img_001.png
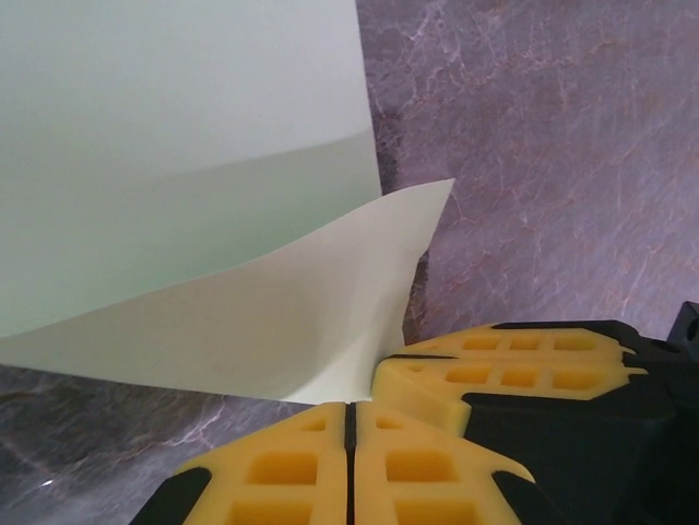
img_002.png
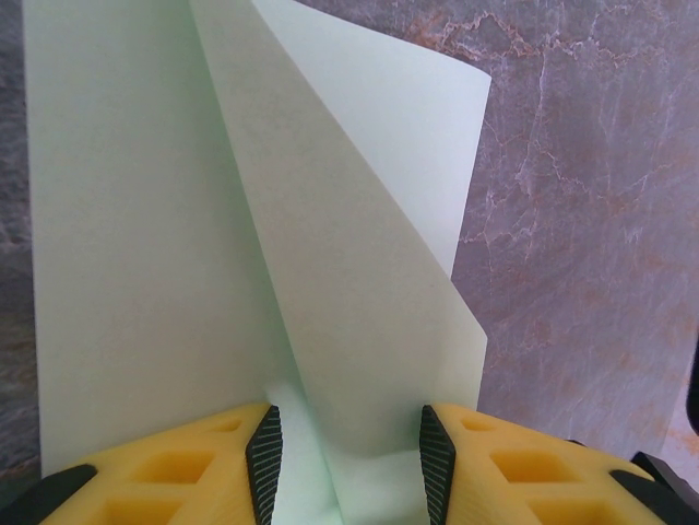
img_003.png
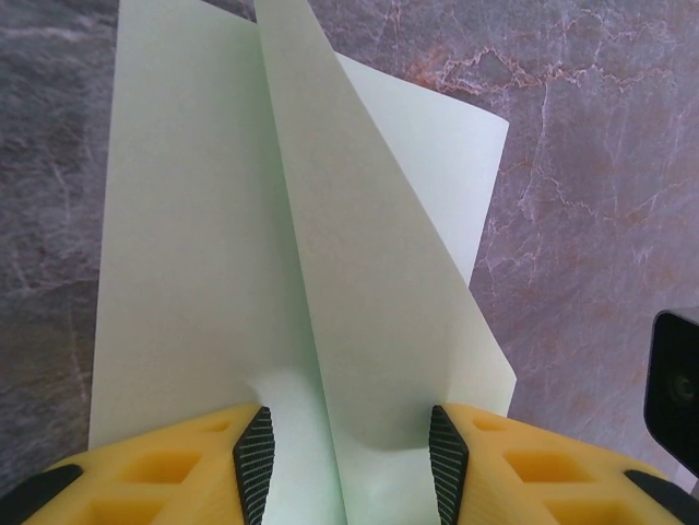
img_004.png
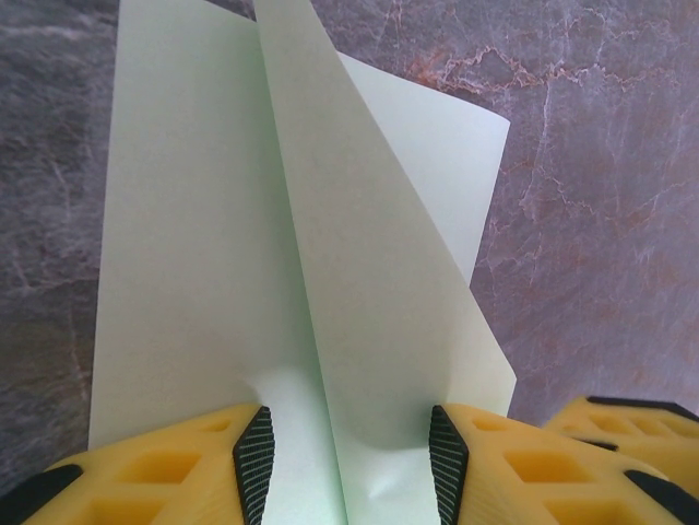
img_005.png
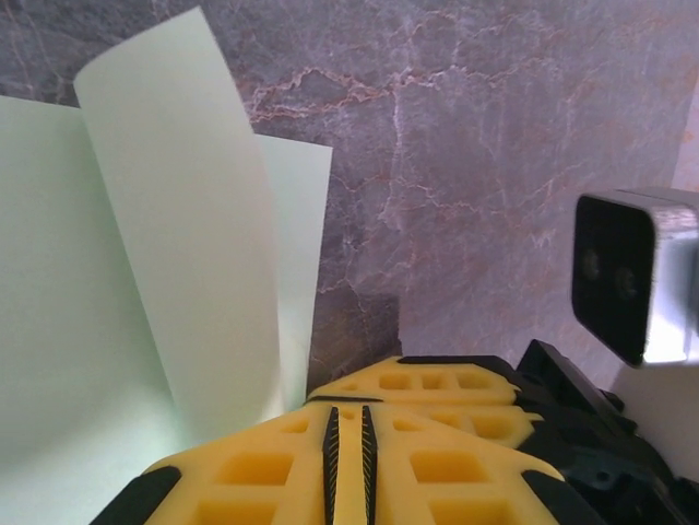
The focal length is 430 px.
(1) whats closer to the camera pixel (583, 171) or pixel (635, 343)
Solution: pixel (635, 343)
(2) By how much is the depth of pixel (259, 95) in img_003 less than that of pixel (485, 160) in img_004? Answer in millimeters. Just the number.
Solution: 47
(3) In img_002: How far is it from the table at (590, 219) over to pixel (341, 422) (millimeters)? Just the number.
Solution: 152
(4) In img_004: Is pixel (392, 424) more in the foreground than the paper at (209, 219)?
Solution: No.
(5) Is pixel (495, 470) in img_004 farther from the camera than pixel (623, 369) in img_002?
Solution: No.
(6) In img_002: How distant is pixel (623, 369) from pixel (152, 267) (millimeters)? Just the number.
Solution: 326
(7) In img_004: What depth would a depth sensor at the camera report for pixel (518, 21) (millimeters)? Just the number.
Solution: 120
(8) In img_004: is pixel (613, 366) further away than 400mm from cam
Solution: No.
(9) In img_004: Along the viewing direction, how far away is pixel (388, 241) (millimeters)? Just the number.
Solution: 93
